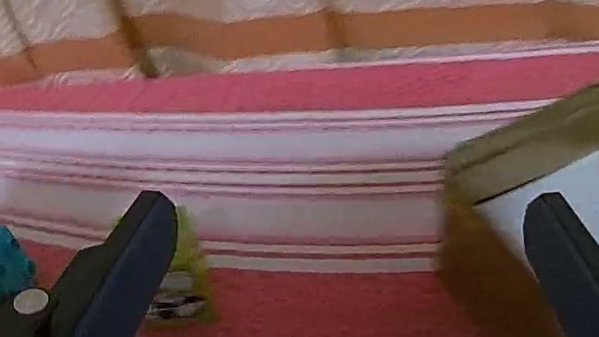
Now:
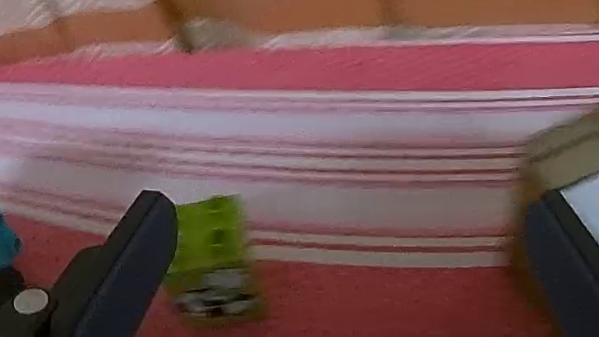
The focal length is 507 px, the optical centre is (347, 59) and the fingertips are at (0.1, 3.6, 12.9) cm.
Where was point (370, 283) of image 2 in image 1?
[313, 287]
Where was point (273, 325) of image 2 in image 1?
[220, 327]
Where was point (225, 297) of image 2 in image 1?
[175, 300]
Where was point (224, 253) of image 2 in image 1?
[177, 260]
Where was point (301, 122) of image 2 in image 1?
[257, 141]
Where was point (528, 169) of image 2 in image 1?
[454, 179]
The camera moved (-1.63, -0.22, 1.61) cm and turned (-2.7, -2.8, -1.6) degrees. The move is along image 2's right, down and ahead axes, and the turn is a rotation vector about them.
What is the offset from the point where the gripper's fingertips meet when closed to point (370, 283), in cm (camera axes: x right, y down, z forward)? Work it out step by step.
Same point in image 1: (313, 287)
Lens distortion: too large to triangulate
Depth ≈ 18.6 cm
Right of the camera ≈ 0.9 cm
Down from the camera ≈ 8.8 cm
Offset = (right, down, depth) − fingertips = (0.9, 8.8, 18.6) − (0.1, 3.6, 12.9) = (0.8, 5.2, 5.7) cm
Would closing now pinch that exact spot? no
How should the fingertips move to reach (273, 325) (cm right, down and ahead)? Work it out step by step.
Same point in image 1: (220, 327)
Lens distortion: too large to triangulate
Depth ≈ 17.2 cm
Right of the camera ≈ -2.8 cm
Down from the camera ≈ 10.1 cm
Offset = (right, down, depth) − fingertips = (-2.8, 10.1, 17.2) − (0.1, 3.6, 12.9) = (-2.9, 6.5, 4.3) cm
Would closing now pinch that exact spot? no
